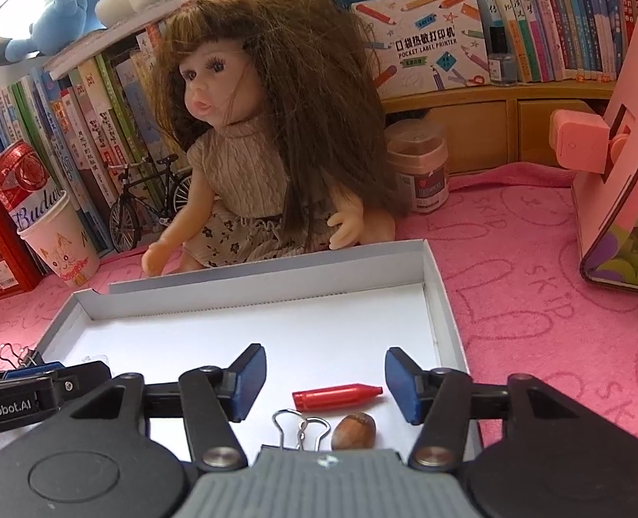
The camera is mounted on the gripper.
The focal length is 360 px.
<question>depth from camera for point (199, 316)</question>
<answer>Roughly 26.3 centimetres from the viewpoint.</answer>
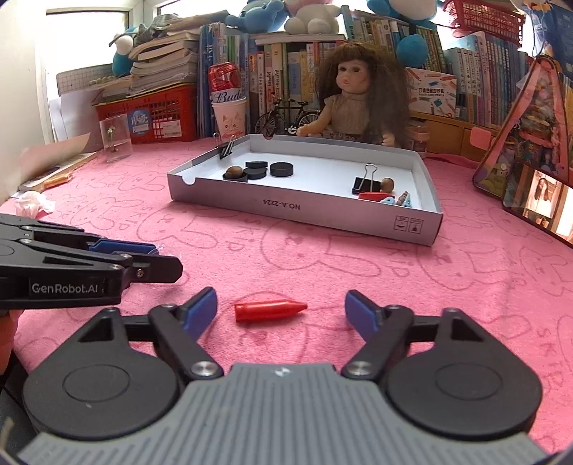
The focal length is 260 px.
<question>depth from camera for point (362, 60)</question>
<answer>Roughly 39.1 centimetres from the viewpoint.</answer>
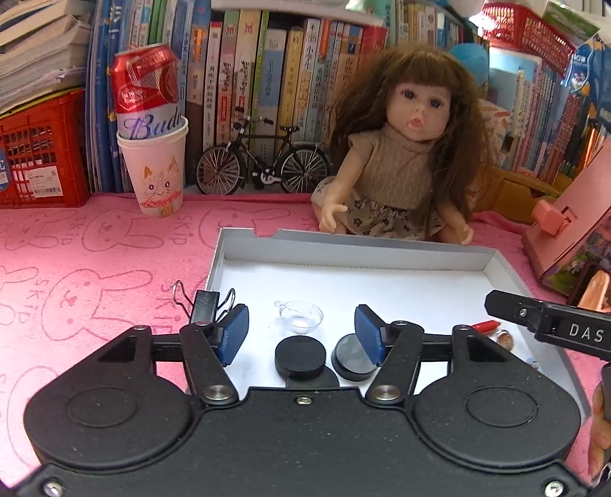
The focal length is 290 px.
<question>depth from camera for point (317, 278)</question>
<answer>Roughly 25.3 centimetres from the viewpoint.</answer>
